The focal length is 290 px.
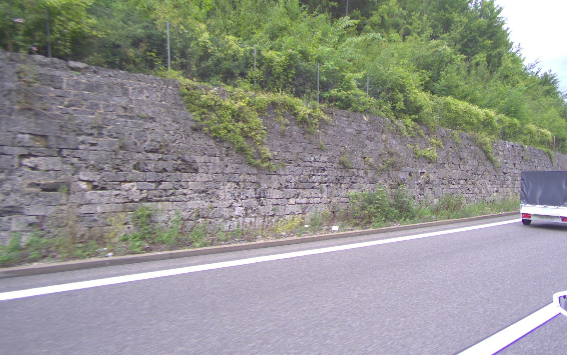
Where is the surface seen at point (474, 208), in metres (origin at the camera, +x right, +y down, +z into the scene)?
(8.19, 1.21, 12.60)

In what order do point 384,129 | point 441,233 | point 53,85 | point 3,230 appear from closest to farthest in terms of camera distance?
point 3,230 → point 53,85 → point 441,233 → point 384,129

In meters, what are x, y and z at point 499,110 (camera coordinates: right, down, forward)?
(14.80, -4.57, 20.09)

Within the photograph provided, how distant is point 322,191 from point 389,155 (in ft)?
12.2

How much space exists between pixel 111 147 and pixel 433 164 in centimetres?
1205

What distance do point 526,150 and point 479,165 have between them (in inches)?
321

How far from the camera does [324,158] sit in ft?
30.5

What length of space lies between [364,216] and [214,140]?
507 cm

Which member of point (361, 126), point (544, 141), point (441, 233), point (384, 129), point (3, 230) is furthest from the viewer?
point (544, 141)

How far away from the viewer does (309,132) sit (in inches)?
359

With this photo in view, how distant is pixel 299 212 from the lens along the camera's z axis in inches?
331

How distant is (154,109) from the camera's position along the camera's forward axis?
271 inches

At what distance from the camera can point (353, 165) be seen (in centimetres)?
995

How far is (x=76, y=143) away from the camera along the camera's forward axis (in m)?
5.96

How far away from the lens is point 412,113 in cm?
1331

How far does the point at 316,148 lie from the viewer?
925cm

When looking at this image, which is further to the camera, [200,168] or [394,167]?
[394,167]

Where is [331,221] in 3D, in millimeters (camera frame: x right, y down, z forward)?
(1357, 1199, 8687)

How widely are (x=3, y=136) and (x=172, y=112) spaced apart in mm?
3098

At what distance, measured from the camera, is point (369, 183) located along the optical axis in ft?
33.6

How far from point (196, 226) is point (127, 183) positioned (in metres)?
1.72

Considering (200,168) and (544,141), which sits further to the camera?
(544,141)
